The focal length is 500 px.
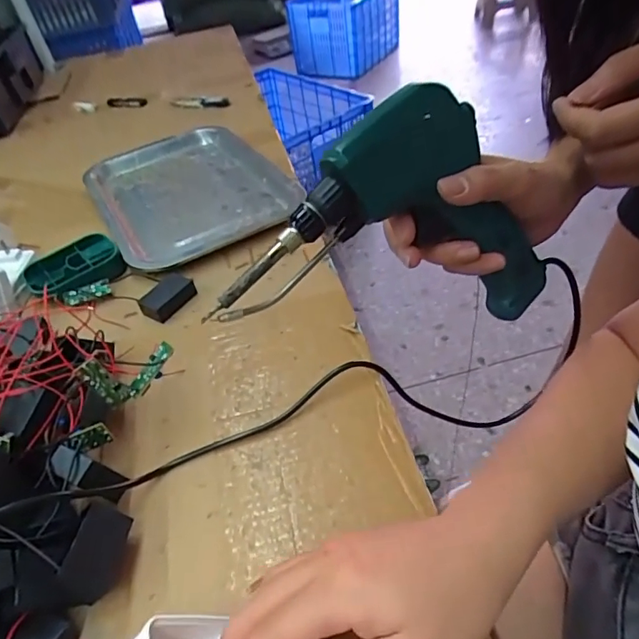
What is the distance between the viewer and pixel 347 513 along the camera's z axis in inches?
12.33

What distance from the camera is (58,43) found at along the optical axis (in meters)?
1.533

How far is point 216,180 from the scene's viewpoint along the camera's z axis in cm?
64.8

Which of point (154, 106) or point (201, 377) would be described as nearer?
point (201, 377)

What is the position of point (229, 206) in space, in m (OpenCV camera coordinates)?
(-0.110, -0.138, 0.607)

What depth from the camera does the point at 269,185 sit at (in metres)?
0.617

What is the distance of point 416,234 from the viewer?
296 millimetres

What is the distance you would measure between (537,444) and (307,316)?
21.8 centimetres

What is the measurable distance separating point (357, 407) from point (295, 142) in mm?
1589

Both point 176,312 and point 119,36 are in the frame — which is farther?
point 119,36

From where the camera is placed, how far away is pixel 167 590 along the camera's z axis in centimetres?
29.2

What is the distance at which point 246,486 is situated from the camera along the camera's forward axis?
33.3cm

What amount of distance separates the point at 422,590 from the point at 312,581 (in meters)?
0.051

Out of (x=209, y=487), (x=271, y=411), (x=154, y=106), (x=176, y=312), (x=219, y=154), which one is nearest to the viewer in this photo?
(x=209, y=487)

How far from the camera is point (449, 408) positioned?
1.319m

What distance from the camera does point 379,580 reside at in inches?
8.54

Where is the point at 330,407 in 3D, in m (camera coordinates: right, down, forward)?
(0.008, 0.066, 0.372)

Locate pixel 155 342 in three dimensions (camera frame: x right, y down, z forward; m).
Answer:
(-0.145, 0.020, 0.439)

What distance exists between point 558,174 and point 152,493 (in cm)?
34.5

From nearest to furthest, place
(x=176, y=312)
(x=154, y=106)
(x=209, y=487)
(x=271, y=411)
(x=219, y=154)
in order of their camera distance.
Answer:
(x=209, y=487)
(x=271, y=411)
(x=176, y=312)
(x=219, y=154)
(x=154, y=106)

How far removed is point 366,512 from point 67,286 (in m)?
0.371

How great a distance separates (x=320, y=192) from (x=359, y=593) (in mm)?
191

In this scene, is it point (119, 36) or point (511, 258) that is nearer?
point (511, 258)
